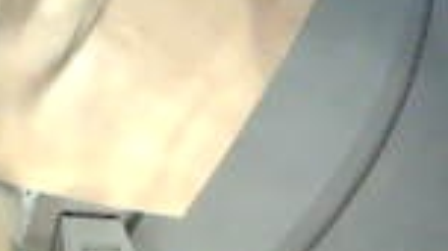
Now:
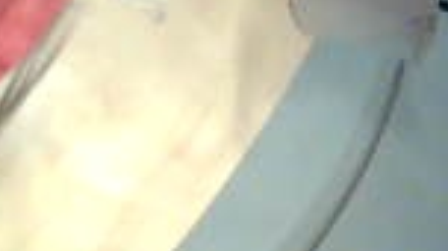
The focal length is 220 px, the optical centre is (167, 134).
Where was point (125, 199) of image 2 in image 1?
[162, 114]
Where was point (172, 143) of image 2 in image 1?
[197, 65]
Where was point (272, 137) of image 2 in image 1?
[307, 88]
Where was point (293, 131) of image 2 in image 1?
[327, 80]
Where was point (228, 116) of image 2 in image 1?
[246, 45]
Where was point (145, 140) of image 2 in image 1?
[174, 61]
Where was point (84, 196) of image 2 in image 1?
[128, 108]
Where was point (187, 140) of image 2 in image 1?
[210, 64]
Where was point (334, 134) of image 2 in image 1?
[367, 80]
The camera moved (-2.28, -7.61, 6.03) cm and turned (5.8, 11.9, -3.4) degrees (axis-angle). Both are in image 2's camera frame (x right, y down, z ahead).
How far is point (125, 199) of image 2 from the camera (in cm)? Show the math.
Match in image 1: (162, 114)
Lens distortion: small
Corrected for the turn = (162, 114) rotated by (-5.8, -11.9, 3.4) degrees = (116, 135)
Parallax in y = 135 - 199 = -64 px
Pixels from centre = 135 - 134 = 1 px
Depth = (focal length * move down - pixels from centre * move ahead) / parallax = (220 * (-7.61) - 1 * 6.03) / (-64) = (-1674.2 - 6.03) / (-64) = -1680.23 / (-64) = 26.3 cm
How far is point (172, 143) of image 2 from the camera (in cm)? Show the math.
Match in image 1: (197, 65)
Lens distortion: small
Corrected for the turn = (197, 65) rotated by (-5.8, -11.9, 3.4) degrees = (154, 90)
Parallax in y = 90 - 143 = -53 px
Pixels from centre = 90 - 134 = -44 px
Depth = (focal length * move down - pixels from centre * move ahead) / parallax = (220 * (-7.61) - (-44) * 6.03) / (-53) = (-1674.2 - (-265.32)) / (-53) = -1408.88 / (-53) = 26.6 cm
